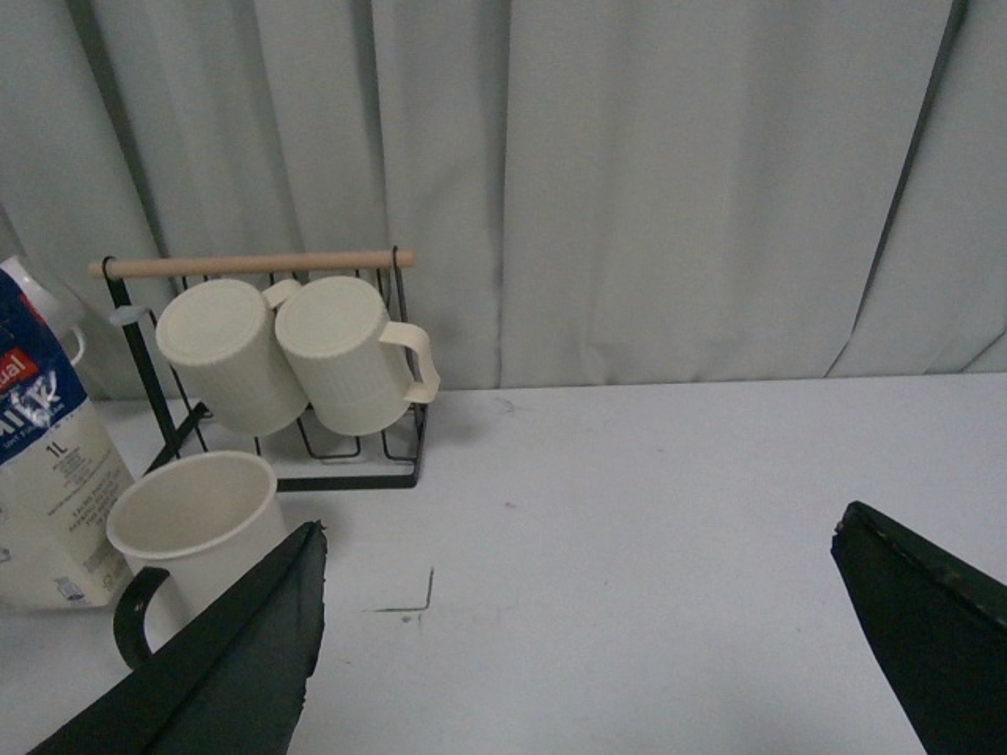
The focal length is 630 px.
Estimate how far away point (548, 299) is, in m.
0.56
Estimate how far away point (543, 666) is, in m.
0.37
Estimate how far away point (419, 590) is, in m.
0.42
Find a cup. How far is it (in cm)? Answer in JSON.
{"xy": [337, 334], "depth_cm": 41.6}
